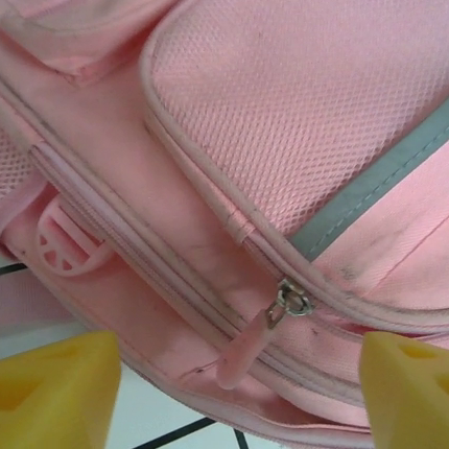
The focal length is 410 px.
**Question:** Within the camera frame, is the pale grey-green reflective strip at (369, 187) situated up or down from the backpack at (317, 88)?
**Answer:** down

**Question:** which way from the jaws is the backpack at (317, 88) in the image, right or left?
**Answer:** right

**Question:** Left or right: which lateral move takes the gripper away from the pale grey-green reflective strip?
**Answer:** left

